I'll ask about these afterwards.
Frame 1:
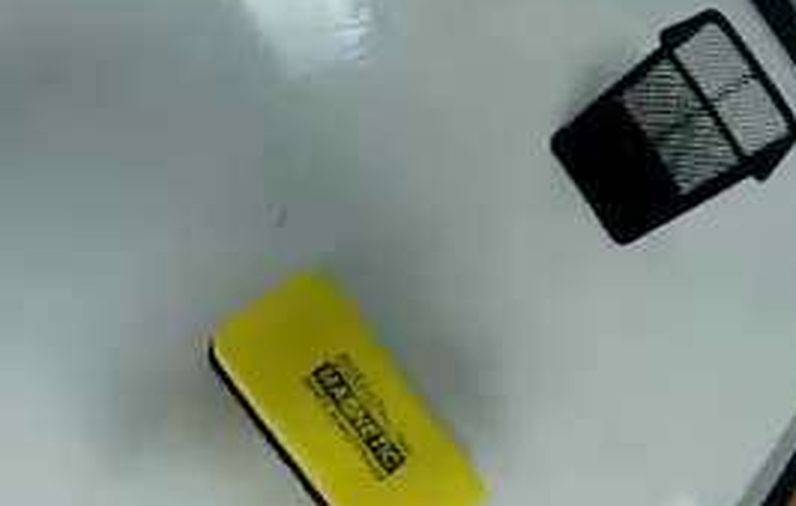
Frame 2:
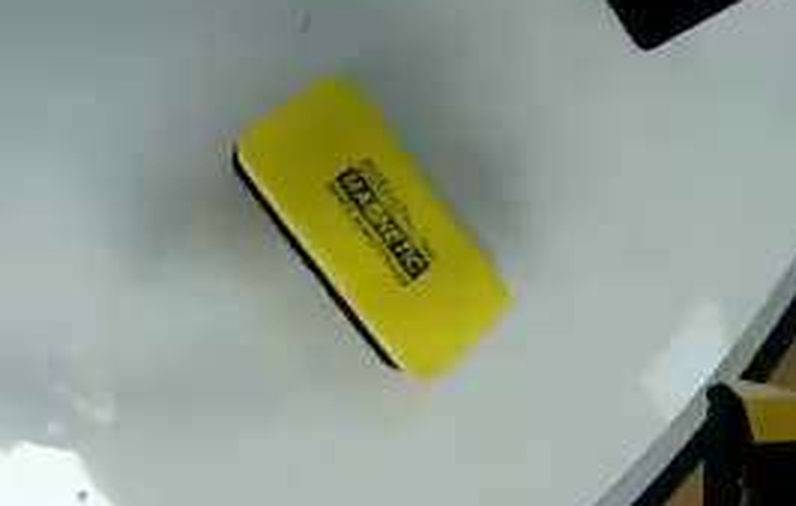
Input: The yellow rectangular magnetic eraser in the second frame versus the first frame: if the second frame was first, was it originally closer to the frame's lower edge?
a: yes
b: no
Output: b
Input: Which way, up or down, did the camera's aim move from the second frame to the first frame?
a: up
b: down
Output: a
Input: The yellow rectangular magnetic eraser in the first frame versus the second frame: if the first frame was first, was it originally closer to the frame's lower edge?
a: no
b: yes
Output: b
